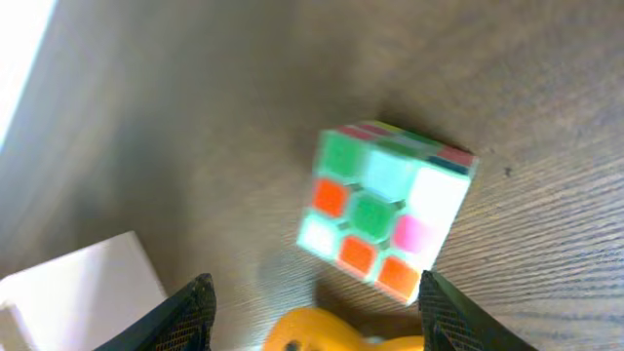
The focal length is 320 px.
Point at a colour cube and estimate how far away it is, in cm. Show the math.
Location: (393, 176)
Edge pixels: (315, 176), (447, 233)
Size in pixels = sqrt((447 - 315)^2 + (233 - 176)^2) = 144 px
True size ≈ 5.5 cm
Depth = focal length * true size / size in pixels = 320 * 5.5 / 144 = 12.2 cm
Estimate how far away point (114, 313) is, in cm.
27.9
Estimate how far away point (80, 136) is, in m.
0.348
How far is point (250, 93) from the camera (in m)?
0.216
